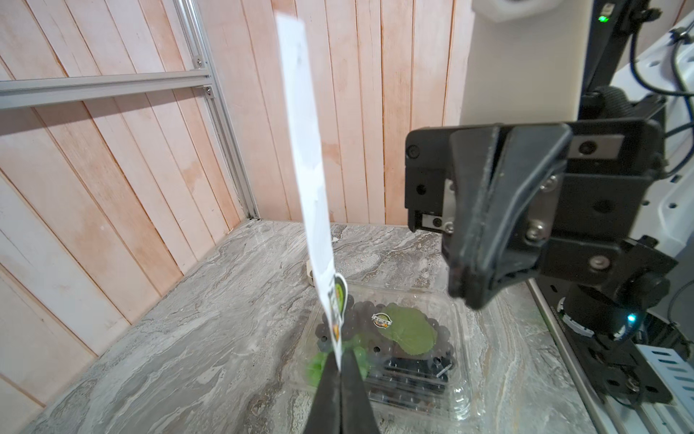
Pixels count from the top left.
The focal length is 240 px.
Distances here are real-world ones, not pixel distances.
The spot at (287, 302) and the spot at (238, 390) sit about 5.9 inches from each other.
The picture puts the spot at (555, 36) at a depth of 3.8 inches.
From the look of it, the spot at (98, 89) is 15.8 inches from the camera.
The depth of the spot at (474, 147) is 4.0 inches.
The camera is separated from the spot at (292, 212) by 31.0 inches.
A straight line from the spot at (182, 418) to the spot at (292, 212) would be 21.4 inches long.
